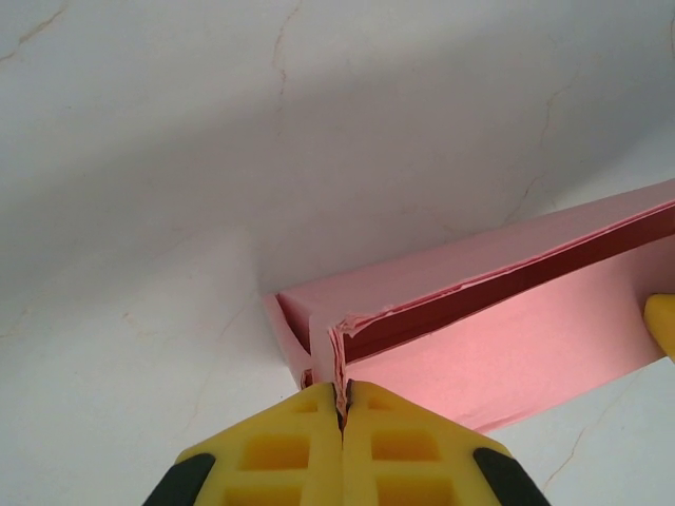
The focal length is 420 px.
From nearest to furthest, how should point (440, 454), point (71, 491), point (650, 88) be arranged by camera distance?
point (440, 454), point (71, 491), point (650, 88)

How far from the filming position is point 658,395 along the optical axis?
25.8 cm

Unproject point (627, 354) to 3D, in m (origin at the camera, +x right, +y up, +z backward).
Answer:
(0.094, -0.033, -0.134)

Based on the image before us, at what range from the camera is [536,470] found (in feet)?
0.774

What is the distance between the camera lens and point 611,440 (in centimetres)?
24.8

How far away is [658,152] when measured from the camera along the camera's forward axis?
0.272 m

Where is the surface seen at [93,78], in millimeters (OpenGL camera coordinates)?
(-118, 84, -198)

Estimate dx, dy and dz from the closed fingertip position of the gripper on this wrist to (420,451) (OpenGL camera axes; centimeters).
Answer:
(1.3, 0.0, 2.2)

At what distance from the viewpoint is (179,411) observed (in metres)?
0.196

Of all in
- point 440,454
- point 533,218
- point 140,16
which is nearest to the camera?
point 440,454

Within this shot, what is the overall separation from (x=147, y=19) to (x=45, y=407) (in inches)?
7.49

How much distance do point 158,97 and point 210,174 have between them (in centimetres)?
4.5

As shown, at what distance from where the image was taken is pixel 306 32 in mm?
223

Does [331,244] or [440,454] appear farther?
[331,244]

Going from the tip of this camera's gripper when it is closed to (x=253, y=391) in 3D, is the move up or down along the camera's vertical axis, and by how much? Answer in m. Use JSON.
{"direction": "down", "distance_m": 0.034}

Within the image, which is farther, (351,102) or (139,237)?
(351,102)

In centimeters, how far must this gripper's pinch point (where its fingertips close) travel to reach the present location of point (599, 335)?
9.1

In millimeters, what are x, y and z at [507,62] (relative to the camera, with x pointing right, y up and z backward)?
(103, 116, -251)

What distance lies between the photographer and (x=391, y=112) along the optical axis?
0.231 m

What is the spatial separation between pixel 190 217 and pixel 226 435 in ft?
0.500

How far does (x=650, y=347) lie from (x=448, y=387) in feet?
0.255

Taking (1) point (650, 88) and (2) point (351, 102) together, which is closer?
(2) point (351, 102)

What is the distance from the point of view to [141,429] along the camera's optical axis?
0.629 ft

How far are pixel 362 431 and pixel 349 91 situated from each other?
19.7cm

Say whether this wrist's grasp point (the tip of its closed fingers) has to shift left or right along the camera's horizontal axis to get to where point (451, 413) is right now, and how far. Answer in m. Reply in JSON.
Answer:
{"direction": "right", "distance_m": 0.030}

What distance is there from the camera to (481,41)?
0.247 m

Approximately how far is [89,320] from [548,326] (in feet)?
0.626
